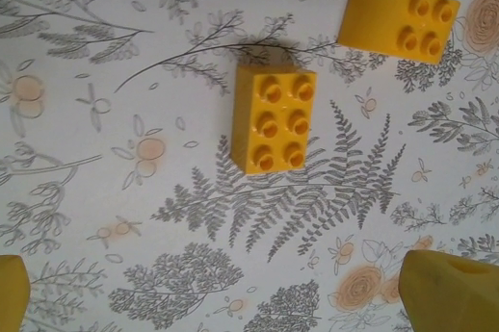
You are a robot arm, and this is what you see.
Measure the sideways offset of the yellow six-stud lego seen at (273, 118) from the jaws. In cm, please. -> 2.8 cm right
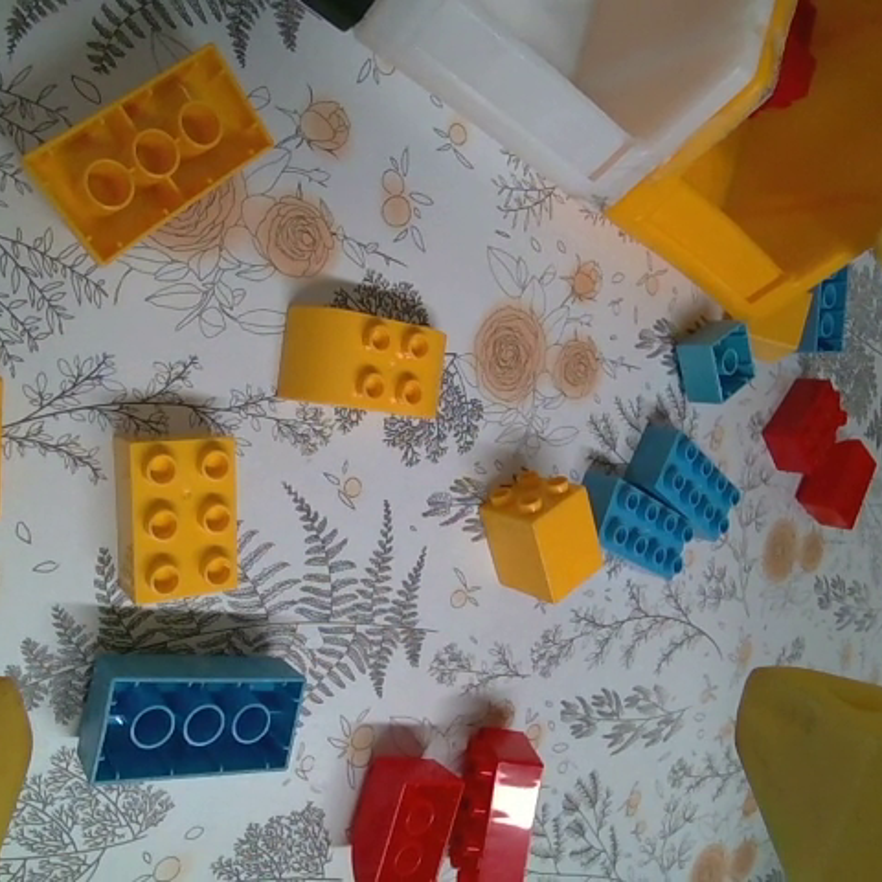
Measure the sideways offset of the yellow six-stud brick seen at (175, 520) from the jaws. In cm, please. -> 5.8 cm left
